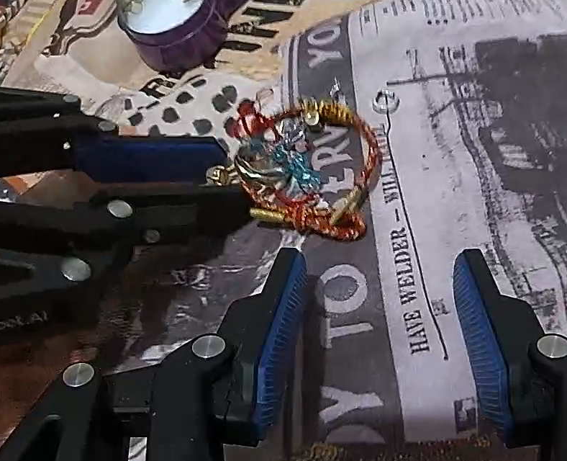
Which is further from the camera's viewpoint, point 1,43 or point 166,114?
point 1,43

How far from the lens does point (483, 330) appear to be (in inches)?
3.51

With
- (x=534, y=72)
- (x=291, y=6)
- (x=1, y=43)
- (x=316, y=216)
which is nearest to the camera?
(x=316, y=216)

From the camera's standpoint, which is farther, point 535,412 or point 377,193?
point 377,193

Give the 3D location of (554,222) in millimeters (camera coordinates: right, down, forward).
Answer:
(93, 0, 135)

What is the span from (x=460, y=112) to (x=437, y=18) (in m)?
0.053

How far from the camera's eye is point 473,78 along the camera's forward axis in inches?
6.82

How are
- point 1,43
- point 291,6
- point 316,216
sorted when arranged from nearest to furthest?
1. point 316,216
2. point 291,6
3. point 1,43

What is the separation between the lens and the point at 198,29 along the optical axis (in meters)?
0.251

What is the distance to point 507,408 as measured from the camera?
0.068 metres

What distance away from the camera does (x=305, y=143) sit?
0.566 feet

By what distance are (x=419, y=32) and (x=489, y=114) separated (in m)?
0.053

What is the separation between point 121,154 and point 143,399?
10.2cm

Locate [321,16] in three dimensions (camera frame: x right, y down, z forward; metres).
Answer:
(0.020, -0.129, 0.248)

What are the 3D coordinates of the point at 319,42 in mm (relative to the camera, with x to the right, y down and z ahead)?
(15, -86, 191)

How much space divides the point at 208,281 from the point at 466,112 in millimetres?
120

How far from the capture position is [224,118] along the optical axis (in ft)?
0.616

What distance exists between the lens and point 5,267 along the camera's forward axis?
0.313 ft

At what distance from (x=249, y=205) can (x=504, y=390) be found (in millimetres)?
106

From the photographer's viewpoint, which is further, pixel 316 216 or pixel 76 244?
pixel 316 216

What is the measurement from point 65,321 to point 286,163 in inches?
4.01

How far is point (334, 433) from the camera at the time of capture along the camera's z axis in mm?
101

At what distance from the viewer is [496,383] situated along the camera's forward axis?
0.074 meters
